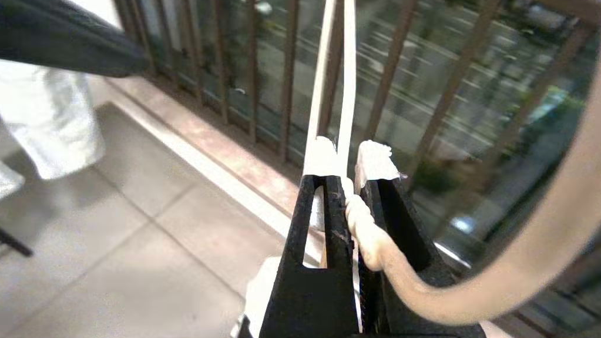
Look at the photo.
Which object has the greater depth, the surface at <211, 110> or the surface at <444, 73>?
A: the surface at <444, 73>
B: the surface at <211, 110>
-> B: the surface at <211, 110>
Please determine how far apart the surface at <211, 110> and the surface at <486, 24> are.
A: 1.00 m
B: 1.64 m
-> A: 1.00 m
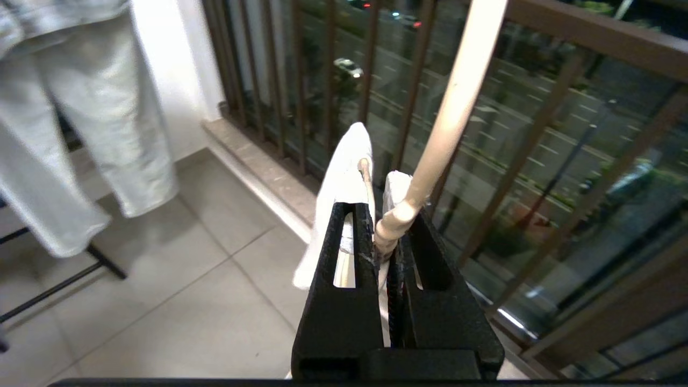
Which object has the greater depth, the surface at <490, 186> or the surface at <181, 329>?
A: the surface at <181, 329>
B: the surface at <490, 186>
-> A: the surface at <181, 329>
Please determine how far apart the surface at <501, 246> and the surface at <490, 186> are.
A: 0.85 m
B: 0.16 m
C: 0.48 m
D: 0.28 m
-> B: 0.16 m
